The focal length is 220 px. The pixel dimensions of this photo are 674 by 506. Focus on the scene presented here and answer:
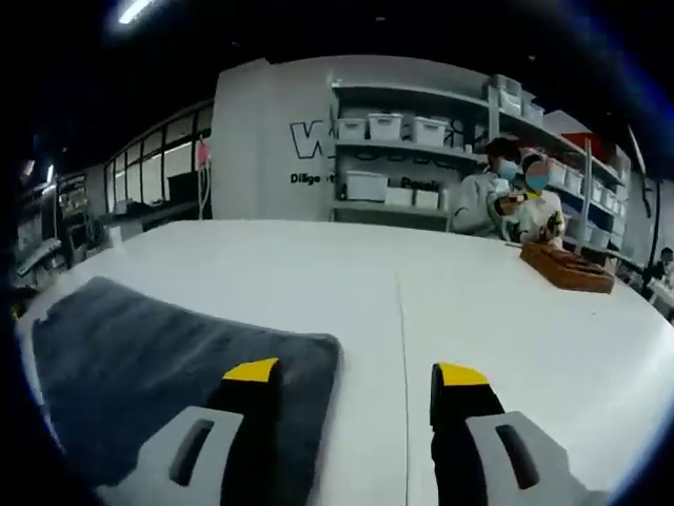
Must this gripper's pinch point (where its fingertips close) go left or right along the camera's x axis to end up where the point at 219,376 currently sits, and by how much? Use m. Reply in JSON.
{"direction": "left", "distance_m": 0.143}

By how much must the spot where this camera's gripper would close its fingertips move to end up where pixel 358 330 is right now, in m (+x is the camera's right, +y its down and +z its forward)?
(0.000, 0.032, 0.152)

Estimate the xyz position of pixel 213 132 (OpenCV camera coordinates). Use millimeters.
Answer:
(-1778, -1705, 2130)

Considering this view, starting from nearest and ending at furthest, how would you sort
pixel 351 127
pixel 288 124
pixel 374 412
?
pixel 374 412
pixel 351 127
pixel 288 124

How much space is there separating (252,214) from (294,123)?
1255mm

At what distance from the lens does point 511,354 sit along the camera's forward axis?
0.721 feet

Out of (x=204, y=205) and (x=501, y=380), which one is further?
(x=204, y=205)

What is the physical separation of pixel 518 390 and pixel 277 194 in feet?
9.201

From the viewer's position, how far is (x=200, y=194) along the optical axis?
2350 mm

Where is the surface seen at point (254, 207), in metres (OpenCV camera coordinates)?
(-1.208, -0.709, 2.584)

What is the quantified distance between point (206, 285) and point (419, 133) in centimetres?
189.6

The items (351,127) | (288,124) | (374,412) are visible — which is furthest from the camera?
(288,124)

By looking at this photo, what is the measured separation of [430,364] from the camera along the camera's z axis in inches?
8.77

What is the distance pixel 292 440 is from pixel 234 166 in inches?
116.49

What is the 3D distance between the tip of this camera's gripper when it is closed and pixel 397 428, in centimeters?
9.4

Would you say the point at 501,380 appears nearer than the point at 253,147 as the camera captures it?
Yes

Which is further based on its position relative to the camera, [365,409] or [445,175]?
[445,175]

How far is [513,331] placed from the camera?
26.4 cm

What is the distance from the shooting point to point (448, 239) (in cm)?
73.8

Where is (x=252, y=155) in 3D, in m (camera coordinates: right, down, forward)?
(-1.199, -1.325, 2.328)

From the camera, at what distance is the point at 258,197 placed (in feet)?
8.353

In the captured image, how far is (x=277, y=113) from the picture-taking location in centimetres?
215.8

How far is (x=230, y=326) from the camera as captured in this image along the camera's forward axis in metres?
0.254

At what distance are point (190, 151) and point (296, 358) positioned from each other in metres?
4.406

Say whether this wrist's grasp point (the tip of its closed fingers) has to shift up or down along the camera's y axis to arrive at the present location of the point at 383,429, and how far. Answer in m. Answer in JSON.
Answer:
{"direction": "down", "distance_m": 0.085}

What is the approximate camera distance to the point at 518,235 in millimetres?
1036

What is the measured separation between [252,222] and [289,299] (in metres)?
0.652
